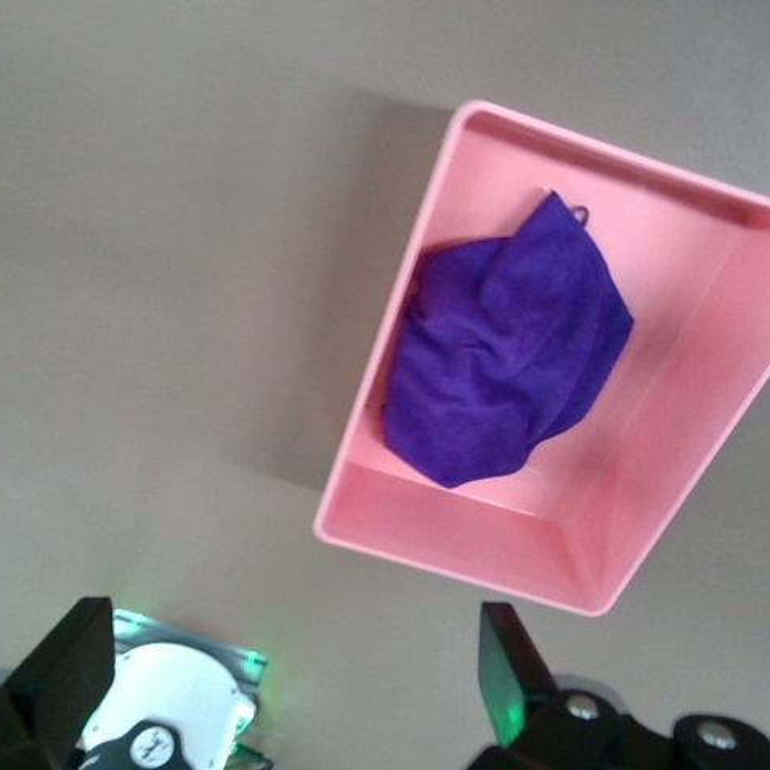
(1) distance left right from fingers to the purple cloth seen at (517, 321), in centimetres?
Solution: 14.3 right
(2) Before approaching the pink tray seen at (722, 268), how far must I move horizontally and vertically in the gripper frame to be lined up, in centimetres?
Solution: 29.4 right, 11.3 up
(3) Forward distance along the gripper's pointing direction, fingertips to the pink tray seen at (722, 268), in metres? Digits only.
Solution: 0.305
